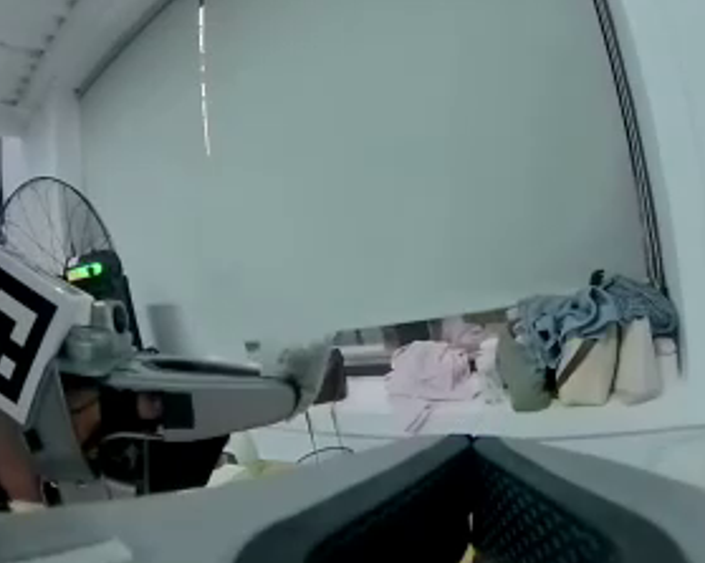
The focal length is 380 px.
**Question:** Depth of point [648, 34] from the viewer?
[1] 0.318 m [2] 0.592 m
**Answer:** 2

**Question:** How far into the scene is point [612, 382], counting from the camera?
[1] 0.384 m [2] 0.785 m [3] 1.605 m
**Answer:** 2

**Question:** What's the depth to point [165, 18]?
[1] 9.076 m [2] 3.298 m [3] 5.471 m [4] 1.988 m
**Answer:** 4

